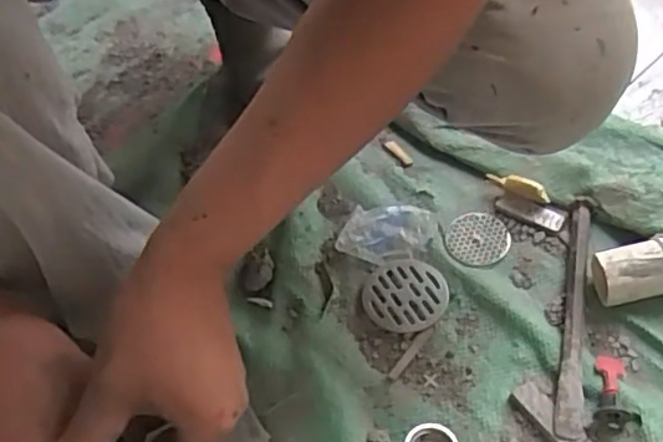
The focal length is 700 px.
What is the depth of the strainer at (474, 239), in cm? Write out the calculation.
Opposite edges: (443, 240), (512, 240)
Real span: about 6.8 cm
Apparent span = 512 - 443 = 69 px
Depth = focal length * real span / apparent span = 700 * 6.8 / 69 = 69.0 cm
